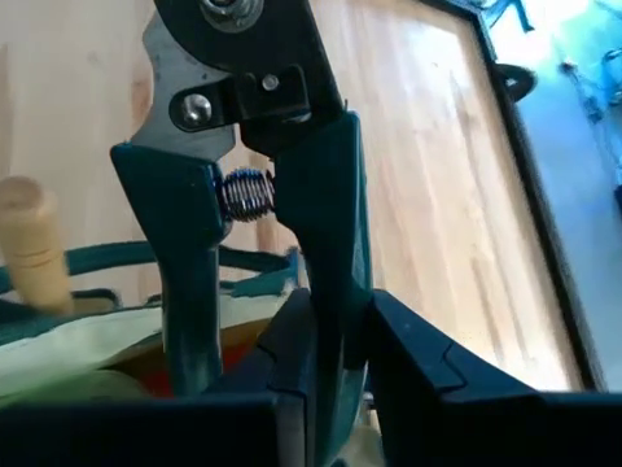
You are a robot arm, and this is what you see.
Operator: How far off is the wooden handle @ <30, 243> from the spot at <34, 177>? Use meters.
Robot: Around 0.21 meters, point to point.
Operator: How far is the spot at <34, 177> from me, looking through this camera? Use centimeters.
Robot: Approximately 29 centimeters.
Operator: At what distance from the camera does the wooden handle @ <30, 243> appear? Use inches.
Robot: It's about 5 inches away.
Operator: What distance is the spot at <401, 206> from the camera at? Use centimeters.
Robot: The camera is 46 centimeters from the spot at <401, 206>.
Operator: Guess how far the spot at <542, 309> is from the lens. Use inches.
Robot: Around 20 inches.
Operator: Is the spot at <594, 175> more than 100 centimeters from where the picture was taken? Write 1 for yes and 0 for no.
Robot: 1
